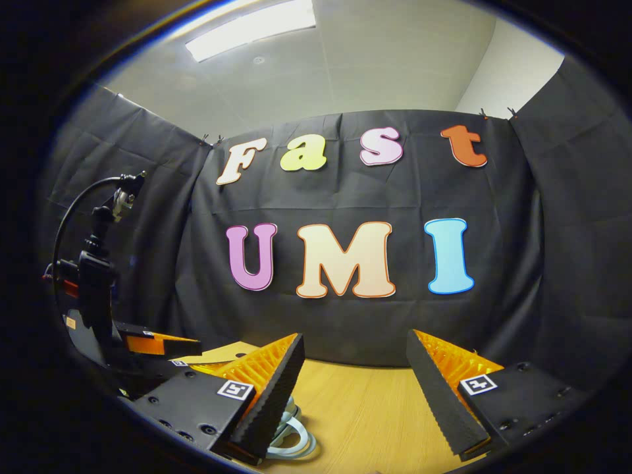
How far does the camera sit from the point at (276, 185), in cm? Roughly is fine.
94 cm.
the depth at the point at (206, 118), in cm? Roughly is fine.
239 cm.
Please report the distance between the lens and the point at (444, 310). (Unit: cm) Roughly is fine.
60 cm.
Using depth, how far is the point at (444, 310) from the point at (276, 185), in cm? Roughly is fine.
91 cm.
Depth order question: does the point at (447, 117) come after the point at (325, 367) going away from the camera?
Yes.
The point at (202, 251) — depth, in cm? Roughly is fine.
95 cm.
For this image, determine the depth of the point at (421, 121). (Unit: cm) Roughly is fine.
83 cm.
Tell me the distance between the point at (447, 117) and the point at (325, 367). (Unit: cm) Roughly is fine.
145 cm.
